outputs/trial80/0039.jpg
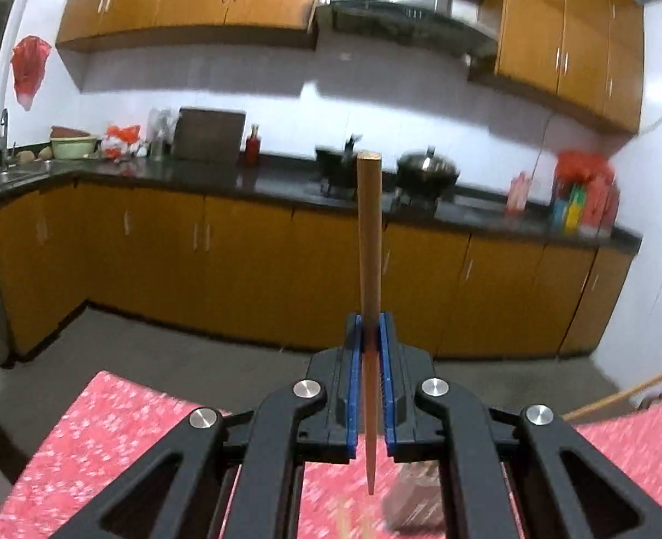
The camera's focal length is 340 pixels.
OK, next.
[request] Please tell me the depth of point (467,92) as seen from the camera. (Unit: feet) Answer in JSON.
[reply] {"value_ft": 5.4}
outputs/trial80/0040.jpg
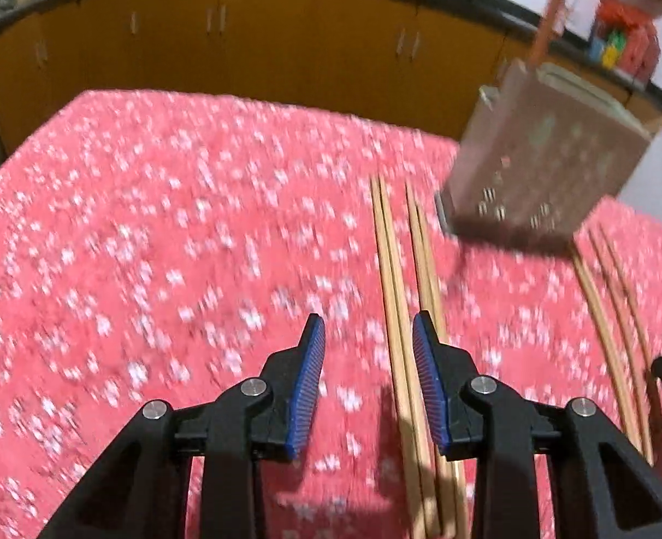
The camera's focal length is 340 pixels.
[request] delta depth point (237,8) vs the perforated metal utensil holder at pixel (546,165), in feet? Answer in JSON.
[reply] {"value_ft": 2.5}
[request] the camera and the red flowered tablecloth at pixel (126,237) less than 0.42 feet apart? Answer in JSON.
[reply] {"value": false}
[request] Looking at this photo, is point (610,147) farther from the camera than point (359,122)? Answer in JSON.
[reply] {"value": false}
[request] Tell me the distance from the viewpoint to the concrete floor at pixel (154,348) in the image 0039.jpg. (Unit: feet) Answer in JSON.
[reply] {"value_ft": 4.7}
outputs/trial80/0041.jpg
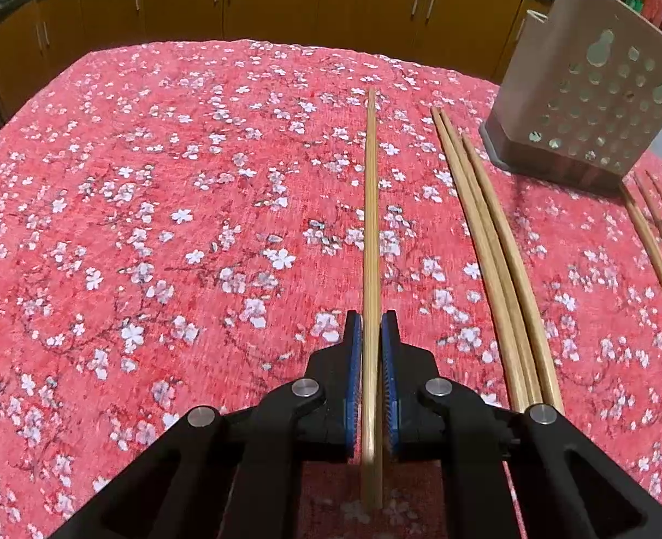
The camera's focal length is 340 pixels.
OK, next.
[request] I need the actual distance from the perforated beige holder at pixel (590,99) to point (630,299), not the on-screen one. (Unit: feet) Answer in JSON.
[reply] {"value_ft": 0.4}
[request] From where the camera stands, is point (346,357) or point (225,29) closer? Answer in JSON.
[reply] {"value": "point (346,357)"}
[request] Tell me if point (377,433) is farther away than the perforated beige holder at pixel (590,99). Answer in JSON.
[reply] {"value": false}
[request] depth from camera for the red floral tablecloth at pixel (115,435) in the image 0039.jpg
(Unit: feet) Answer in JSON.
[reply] {"value_ft": 1.2}
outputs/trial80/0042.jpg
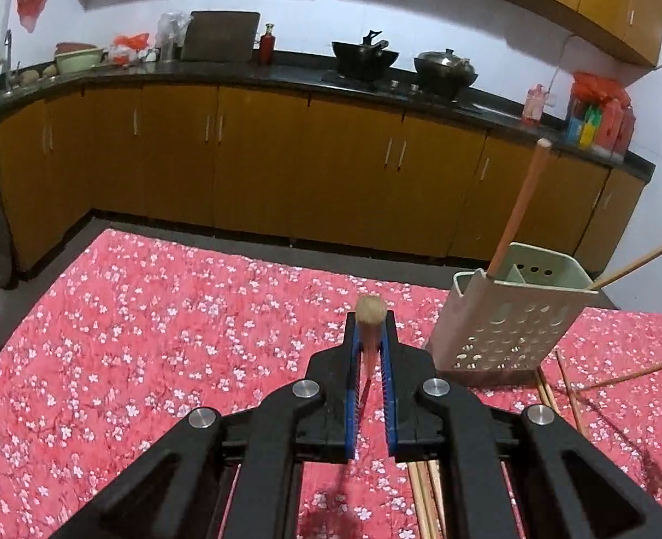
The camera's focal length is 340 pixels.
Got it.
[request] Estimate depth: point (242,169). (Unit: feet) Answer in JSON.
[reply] {"value_ft": 4.5}
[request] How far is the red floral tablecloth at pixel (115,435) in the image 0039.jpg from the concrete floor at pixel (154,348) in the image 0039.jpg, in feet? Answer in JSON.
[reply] {"value_ft": 4.0}
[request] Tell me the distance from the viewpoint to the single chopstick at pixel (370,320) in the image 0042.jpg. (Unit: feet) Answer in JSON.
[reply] {"value_ft": 0.4}
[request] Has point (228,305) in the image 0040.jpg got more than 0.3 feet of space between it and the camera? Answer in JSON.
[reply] {"value": true}
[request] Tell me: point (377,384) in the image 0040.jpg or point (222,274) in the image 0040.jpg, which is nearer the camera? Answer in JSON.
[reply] {"value": "point (377,384) in the image 0040.jpg"}
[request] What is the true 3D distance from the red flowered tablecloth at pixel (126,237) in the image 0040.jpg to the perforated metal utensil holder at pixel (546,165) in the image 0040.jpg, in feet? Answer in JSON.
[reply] {"value_ft": 1.0}
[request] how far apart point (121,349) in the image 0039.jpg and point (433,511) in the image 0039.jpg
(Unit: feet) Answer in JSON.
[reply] {"value_ft": 5.1}
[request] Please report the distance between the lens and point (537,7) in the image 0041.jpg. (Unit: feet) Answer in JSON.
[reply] {"value_ft": 2.7}
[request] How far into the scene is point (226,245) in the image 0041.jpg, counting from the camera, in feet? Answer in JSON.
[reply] {"value_ft": 0.5}
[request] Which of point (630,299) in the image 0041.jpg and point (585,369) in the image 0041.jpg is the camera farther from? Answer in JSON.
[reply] {"value": "point (630,299) in the image 0041.jpg"}
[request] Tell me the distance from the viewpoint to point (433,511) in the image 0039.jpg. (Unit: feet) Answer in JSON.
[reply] {"value_ft": 1.0}
